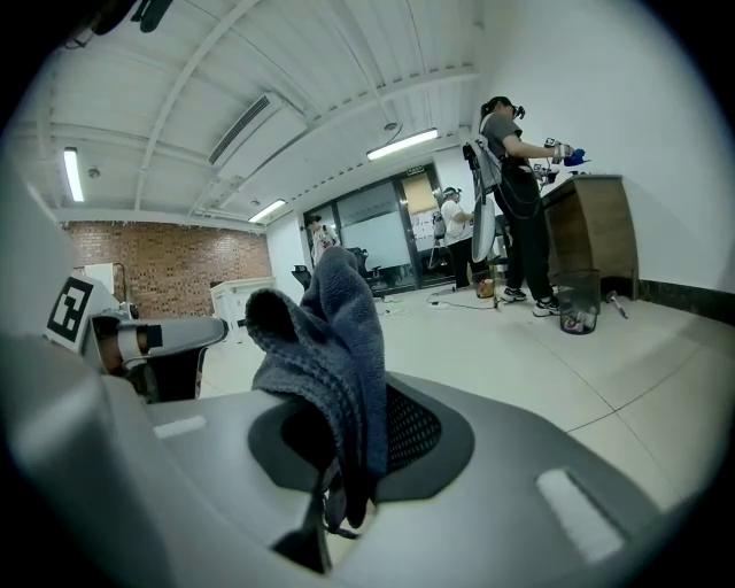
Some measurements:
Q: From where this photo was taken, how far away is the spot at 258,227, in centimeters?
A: 433.8 centimeters
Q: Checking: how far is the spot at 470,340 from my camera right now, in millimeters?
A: 803 millimeters
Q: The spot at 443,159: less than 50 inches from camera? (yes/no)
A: no
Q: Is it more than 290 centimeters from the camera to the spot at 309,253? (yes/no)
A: yes
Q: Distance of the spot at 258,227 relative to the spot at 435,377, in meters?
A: 5.447 meters
